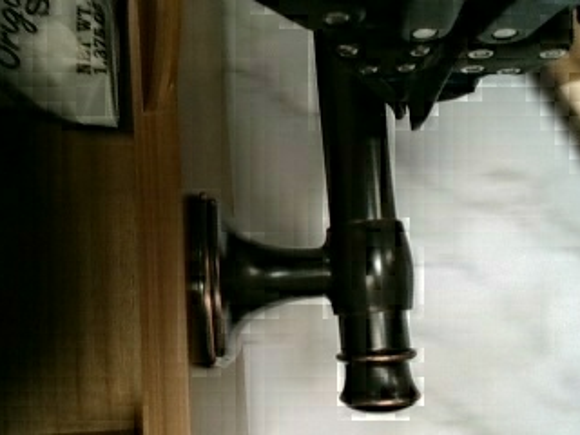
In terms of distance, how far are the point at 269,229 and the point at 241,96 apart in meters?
0.064

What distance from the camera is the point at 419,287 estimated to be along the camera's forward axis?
0.249 metres

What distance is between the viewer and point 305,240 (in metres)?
0.254

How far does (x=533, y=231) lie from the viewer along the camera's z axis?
25.2 cm

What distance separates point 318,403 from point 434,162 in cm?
12.0

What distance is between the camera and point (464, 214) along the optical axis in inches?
9.95

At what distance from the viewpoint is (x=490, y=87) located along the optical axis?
26.1cm

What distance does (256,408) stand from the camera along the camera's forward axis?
0.247 m

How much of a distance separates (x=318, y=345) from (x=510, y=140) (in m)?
0.128

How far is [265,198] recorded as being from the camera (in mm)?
257

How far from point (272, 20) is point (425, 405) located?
0.621 ft

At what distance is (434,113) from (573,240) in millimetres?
84

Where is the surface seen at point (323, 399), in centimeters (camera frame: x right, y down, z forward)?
(1.5, 8.0, 24.5)

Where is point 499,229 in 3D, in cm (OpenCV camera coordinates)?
(9.4, 0.5, 25.2)

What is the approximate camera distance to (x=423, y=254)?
25.1cm

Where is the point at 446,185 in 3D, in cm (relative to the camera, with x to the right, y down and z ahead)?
(7.1, -1.4, 25.4)

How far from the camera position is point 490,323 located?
0.812 feet
